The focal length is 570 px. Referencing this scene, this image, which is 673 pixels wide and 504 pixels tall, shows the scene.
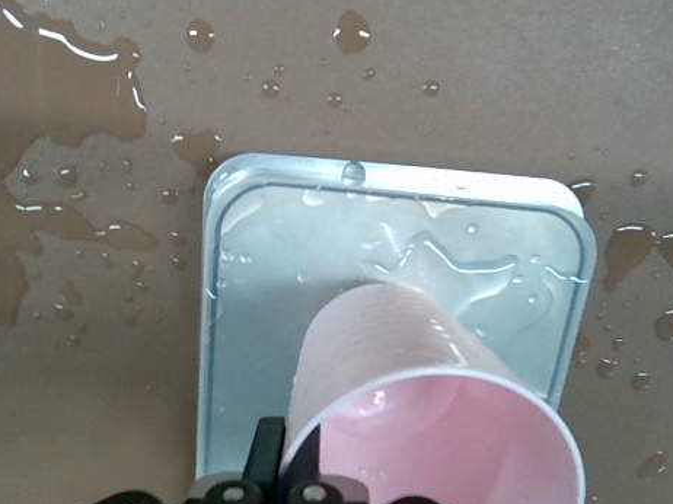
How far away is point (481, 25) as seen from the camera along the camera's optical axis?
0.703 feet

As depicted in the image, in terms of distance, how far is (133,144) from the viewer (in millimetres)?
221

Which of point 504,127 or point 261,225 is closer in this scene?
point 261,225

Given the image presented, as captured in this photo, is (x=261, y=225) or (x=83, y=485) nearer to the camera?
(x=261, y=225)

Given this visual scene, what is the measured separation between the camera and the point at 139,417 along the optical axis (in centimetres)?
25.6

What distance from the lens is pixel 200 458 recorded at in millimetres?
222

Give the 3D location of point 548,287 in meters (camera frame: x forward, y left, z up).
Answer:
(0.210, -0.078, -0.013)

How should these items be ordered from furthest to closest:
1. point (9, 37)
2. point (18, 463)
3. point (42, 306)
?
point (18, 463) → point (42, 306) → point (9, 37)

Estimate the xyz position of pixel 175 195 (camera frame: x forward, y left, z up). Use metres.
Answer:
(0.228, 0.065, 0.023)

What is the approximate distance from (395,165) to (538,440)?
111 mm

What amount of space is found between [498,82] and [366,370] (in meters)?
0.138

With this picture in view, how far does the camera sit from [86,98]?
0.707 feet

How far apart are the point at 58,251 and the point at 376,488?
0.519 ft

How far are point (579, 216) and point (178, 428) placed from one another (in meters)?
0.197

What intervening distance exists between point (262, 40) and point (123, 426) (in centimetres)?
18.1

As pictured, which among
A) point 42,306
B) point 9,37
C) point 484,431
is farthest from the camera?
point 42,306

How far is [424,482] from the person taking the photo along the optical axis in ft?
0.630

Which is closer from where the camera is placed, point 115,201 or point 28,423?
point 115,201

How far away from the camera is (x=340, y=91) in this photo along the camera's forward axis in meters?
0.219

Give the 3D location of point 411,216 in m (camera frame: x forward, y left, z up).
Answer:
(0.197, -0.026, 0.012)

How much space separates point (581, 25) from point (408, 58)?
67mm

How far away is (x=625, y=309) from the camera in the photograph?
251mm

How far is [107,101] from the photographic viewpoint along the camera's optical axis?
21.6cm
